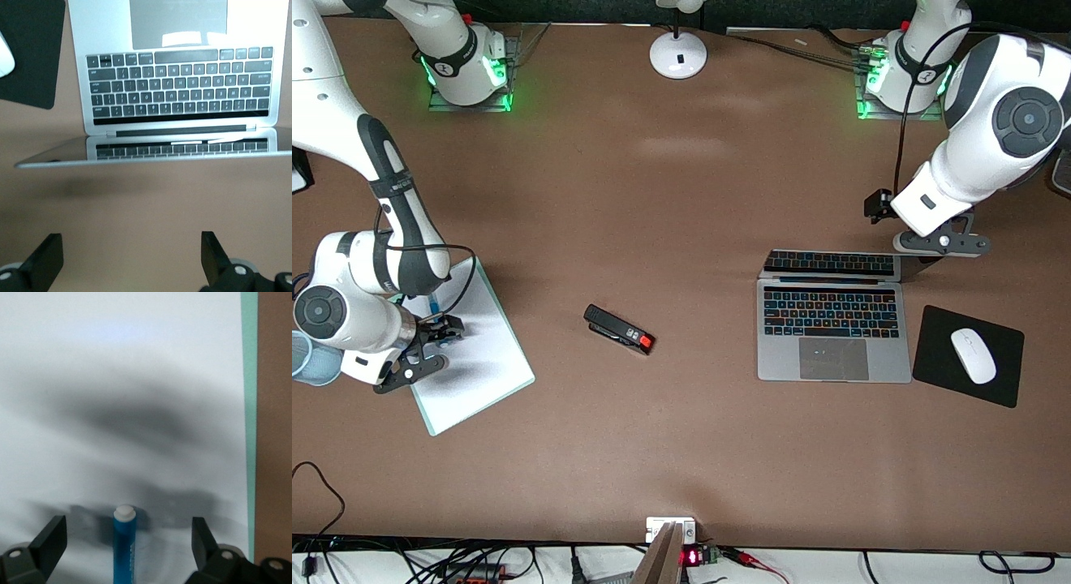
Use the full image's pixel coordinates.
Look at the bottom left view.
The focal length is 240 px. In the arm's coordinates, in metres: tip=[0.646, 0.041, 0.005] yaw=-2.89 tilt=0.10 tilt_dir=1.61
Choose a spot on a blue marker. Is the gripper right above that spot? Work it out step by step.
Blue marker: pixel (124, 548)
Spot straight below the gripper: (131, 524)
Offset right in the picture ~ -0.005 m
Offset up in the picture ~ -0.015 m
Picture right, in the arm's axes = (cos(yaw), sin(yaw)) = (cos(-2.89), sin(-2.89)) = (-0.969, -0.249)
Picture up, in the arm's axes = (-sin(yaw), cos(yaw)) = (0.249, -0.969)
Move = offset right * picture right + offset up * picture up = -0.005 * (-0.969, -0.249) + (-0.015) * (0.249, -0.969) = (0.001, 0.016) m
New position = tip + move = (0.646, 0.041) + (0.001, 0.016) = (0.647, 0.057) m
Length of the move = sqrt(0.001**2 + 0.016**2) = 0.016 m
Lined up (within 0.02 m)? 0.016 < 0.02, so yes
